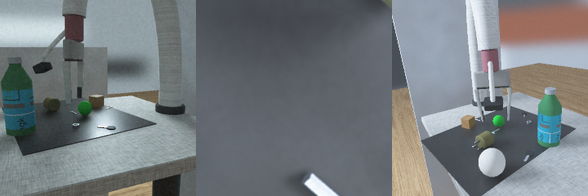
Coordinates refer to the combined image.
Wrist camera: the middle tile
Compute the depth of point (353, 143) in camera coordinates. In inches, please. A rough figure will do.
Approx. 6 inches.
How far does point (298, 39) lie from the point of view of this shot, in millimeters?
Approx. 131 millimeters.
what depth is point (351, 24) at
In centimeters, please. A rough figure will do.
Approx. 13 centimeters.
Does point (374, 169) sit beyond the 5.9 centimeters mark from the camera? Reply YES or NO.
YES.
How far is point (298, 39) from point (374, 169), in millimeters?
Approx. 43 millimeters.
